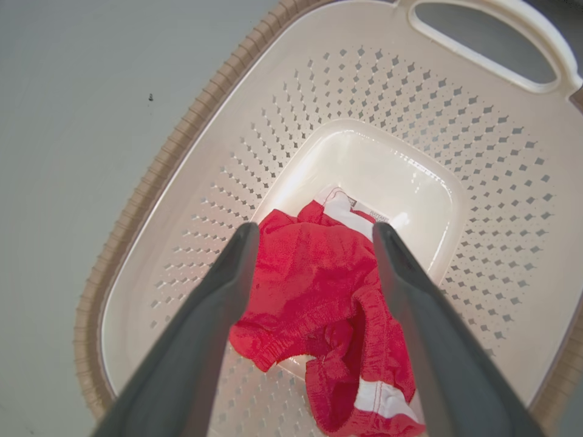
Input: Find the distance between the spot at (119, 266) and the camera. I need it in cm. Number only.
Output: 18.0
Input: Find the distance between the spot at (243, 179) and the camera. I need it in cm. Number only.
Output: 25.6
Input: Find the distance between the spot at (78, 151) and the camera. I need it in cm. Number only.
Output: 34.2
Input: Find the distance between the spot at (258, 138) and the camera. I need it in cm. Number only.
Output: 24.1
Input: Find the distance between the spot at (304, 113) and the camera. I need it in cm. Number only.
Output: 26.1
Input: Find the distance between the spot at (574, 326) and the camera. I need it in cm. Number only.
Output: 12.7
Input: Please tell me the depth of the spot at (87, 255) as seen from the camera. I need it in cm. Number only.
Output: 33.0
